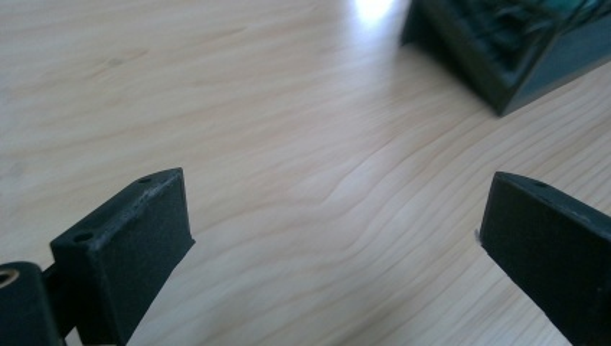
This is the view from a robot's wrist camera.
Given the rack near (506, 59) and the point at (571, 72), the farther one from the lens is the point at (571, 72).
The range from the camera to the point at (492, 30) is 18 cm.
The additional distance from the camera to the point at (225, 131), beyond the point at (484, 289), is 4 cm.
Seen from the camera, of the point at (595, 144) and the point at (10, 221) the further one is the point at (595, 144).
